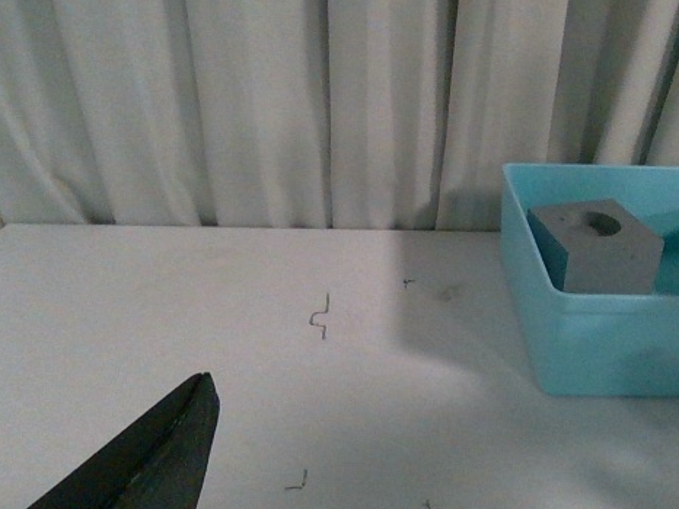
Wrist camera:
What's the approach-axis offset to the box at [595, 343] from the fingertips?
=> 0.256 m.
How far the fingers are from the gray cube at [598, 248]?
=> 0.419 m.
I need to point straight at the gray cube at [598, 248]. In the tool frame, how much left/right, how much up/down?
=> Right by 0.167 m and down by 0.168 m.
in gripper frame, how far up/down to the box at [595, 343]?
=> Down by 0.196 m.
